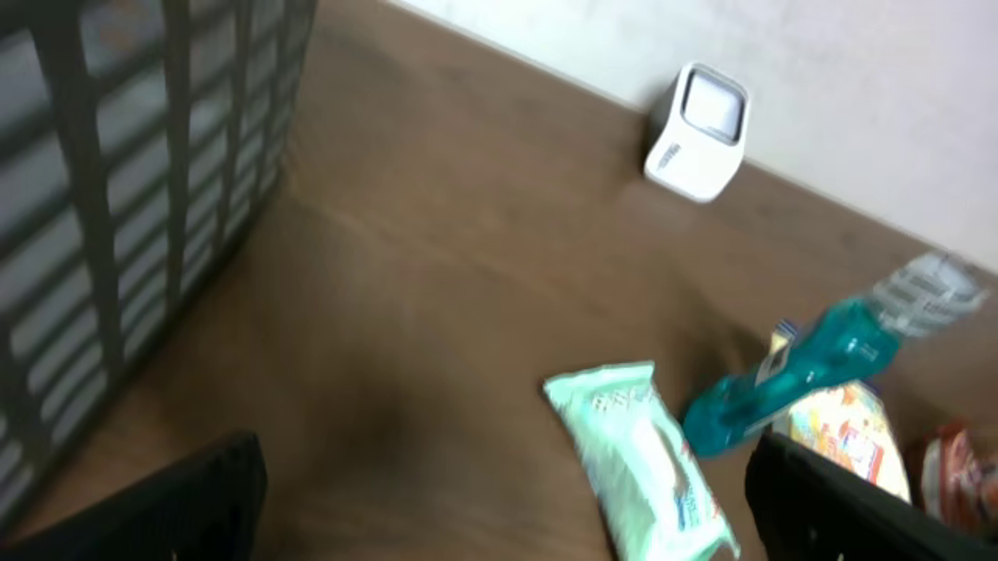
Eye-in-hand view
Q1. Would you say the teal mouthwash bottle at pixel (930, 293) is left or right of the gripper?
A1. right

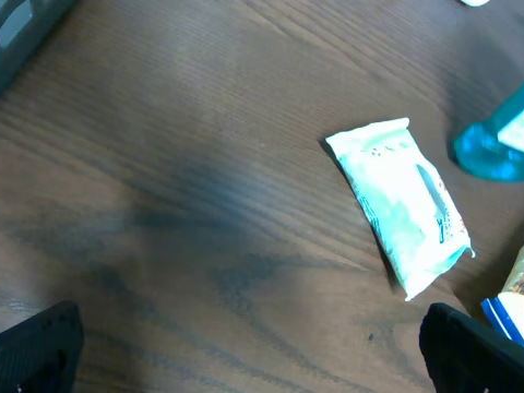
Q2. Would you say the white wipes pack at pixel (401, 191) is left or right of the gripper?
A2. right

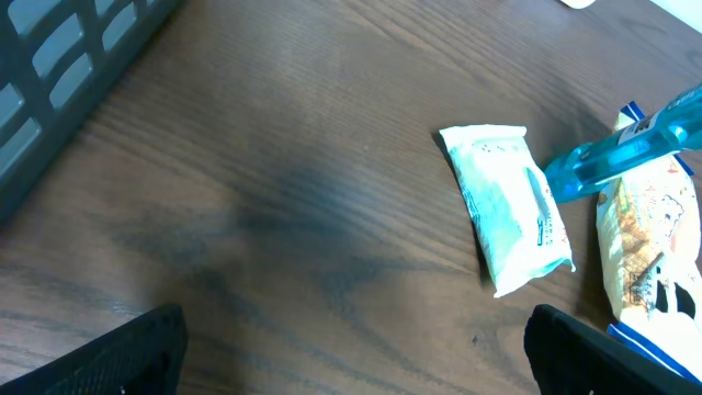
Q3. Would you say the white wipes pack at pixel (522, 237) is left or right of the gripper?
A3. right

